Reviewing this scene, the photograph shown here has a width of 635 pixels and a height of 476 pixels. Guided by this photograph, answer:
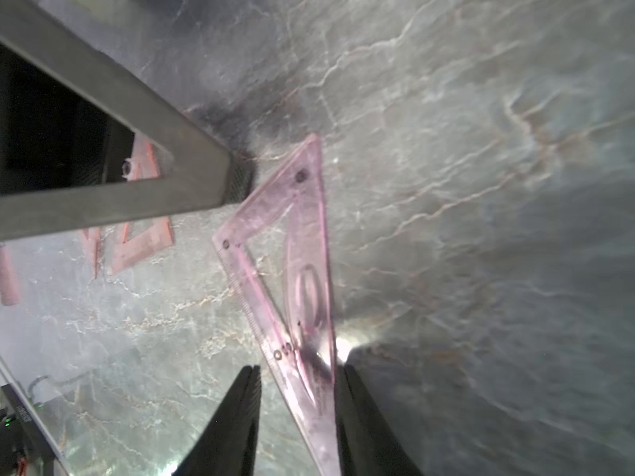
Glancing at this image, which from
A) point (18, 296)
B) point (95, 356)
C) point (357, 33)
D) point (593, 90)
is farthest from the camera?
point (18, 296)

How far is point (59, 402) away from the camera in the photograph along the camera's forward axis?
25.2 centimetres

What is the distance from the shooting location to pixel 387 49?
8.6cm

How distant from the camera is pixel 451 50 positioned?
0.08 metres

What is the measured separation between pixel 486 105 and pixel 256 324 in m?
0.11

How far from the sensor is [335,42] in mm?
94

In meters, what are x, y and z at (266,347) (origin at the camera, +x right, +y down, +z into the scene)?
(-0.023, 0.045, 0.117)

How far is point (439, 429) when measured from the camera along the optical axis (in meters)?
0.09

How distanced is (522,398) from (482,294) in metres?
0.03

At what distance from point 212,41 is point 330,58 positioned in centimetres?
6.7

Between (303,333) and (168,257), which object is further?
(168,257)

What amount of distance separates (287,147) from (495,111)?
67mm

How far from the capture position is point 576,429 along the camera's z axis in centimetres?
7.3

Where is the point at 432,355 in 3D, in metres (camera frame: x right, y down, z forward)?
(0.035, 0.034, 0.086)

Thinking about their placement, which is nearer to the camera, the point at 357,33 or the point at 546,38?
the point at 546,38

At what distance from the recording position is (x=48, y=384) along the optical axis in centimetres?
26.7

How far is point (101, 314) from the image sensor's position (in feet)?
0.64
